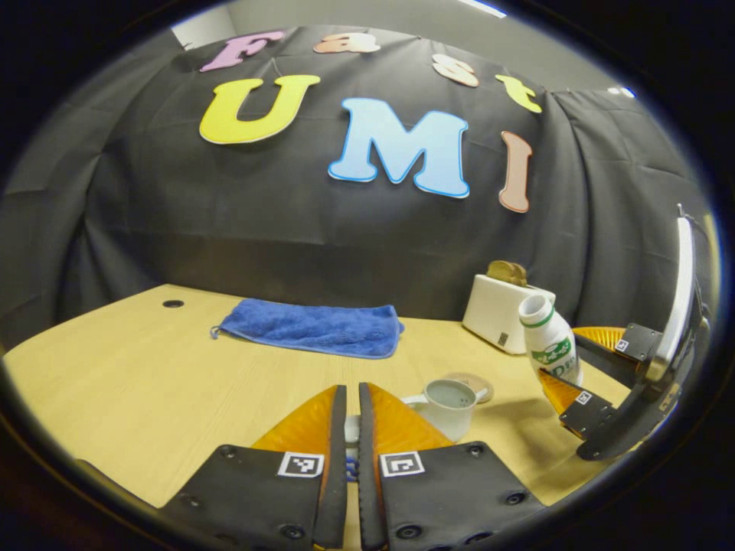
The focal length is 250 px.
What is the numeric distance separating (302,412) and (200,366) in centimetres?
31.0

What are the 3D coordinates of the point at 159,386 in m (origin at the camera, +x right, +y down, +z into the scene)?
(-0.279, 0.172, 0.203)

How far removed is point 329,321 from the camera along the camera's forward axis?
1.622ft

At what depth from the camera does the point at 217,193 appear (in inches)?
21.55

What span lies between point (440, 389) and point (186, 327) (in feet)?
1.596

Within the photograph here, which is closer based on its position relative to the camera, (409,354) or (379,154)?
(409,354)

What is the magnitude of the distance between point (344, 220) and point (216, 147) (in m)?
0.463

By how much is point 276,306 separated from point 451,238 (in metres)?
0.508

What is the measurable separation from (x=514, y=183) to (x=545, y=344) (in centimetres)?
68.1

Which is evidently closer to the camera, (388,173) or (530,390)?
(530,390)

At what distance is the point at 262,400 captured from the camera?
0.841ft

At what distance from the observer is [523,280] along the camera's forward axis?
54.7cm

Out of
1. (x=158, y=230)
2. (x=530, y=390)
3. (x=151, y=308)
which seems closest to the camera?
(x=530, y=390)

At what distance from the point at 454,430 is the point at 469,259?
571 millimetres

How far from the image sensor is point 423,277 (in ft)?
2.204

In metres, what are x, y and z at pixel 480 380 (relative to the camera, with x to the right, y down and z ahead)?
(0.211, 0.216, 0.372)

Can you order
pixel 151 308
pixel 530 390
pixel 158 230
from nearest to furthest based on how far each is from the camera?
pixel 530 390 < pixel 151 308 < pixel 158 230

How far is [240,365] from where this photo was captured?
0.322 metres

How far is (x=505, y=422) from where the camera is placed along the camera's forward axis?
253mm

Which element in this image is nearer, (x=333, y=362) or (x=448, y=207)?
(x=333, y=362)

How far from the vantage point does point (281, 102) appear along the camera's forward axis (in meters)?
0.500

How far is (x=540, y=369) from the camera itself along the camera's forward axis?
0.761ft

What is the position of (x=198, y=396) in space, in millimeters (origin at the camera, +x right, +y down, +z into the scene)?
(-216, 180, 221)
